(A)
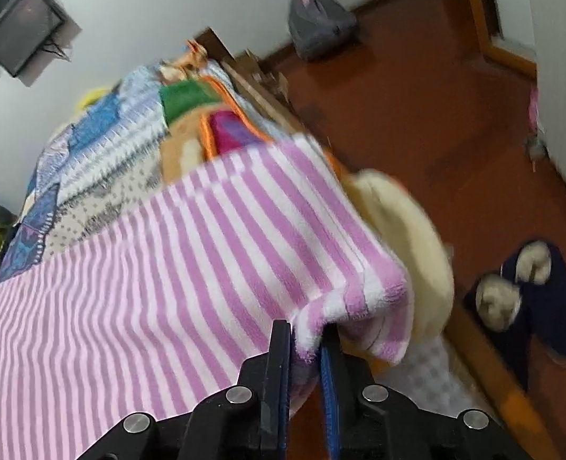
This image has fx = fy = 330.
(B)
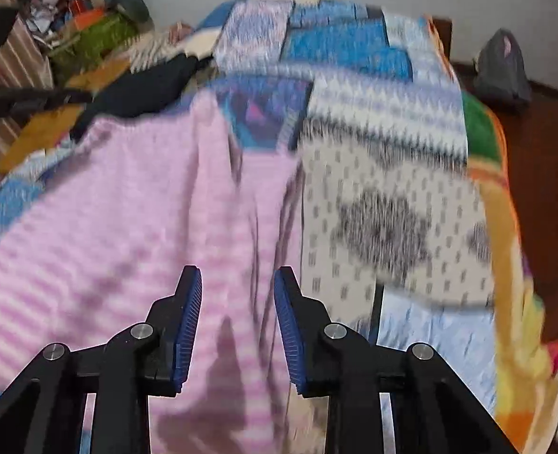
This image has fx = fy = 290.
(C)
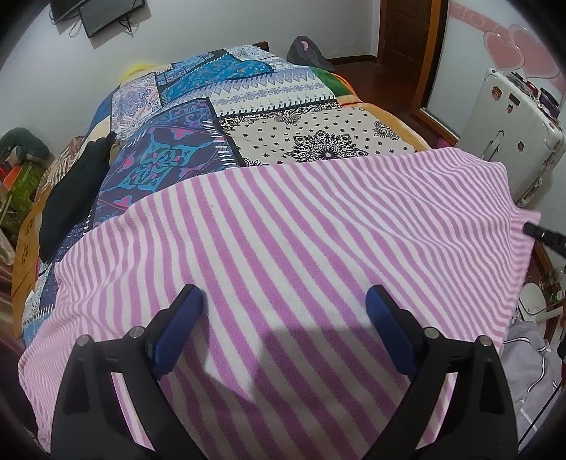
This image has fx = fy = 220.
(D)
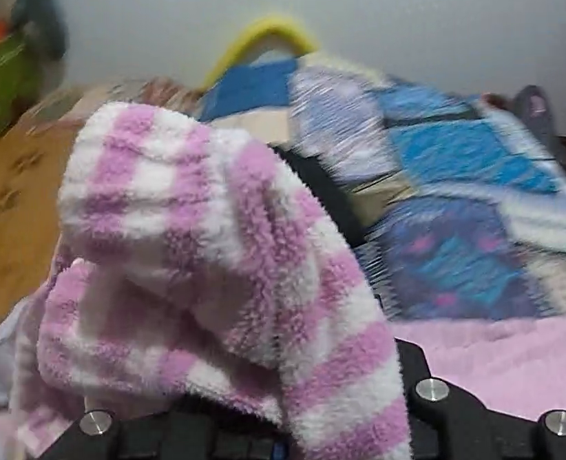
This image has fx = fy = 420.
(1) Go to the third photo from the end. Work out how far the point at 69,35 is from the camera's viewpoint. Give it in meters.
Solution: 1.073
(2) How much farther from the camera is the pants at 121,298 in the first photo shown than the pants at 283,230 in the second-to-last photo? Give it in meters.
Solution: 0.063
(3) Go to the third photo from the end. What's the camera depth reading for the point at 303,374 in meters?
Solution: 0.068
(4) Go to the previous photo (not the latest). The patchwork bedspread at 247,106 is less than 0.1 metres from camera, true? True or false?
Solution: false
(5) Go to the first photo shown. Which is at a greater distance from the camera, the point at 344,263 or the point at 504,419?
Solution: point at 504,419
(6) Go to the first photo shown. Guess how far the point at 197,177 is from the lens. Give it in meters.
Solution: 0.230
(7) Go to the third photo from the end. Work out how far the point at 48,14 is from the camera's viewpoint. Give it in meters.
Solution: 1.042
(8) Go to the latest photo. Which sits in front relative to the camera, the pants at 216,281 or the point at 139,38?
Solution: pants at 216,281
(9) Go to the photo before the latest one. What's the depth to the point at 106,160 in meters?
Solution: 0.266
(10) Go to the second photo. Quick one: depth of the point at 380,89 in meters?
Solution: 0.362
